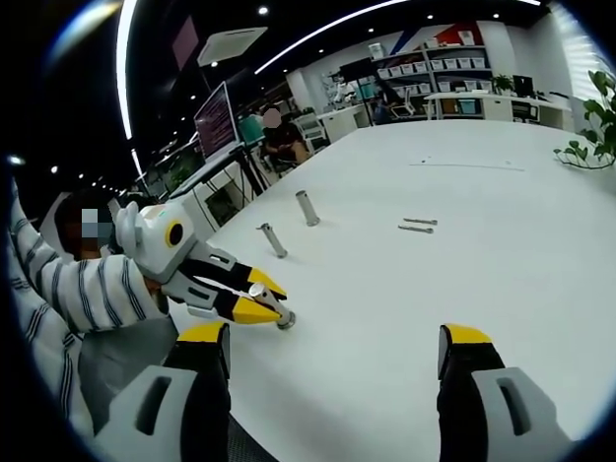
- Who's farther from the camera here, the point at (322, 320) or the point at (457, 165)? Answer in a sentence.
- I think the point at (457, 165).
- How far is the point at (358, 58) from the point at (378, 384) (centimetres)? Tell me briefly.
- Around 614.6 centimeters.
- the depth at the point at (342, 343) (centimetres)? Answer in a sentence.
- The point at (342, 343) sits about 18.3 centimeters away.
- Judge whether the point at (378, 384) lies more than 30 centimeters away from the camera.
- No.
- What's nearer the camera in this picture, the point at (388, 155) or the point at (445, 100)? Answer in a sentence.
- It's the point at (388, 155).
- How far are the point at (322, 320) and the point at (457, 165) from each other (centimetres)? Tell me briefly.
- Approximately 42.4 centimeters.
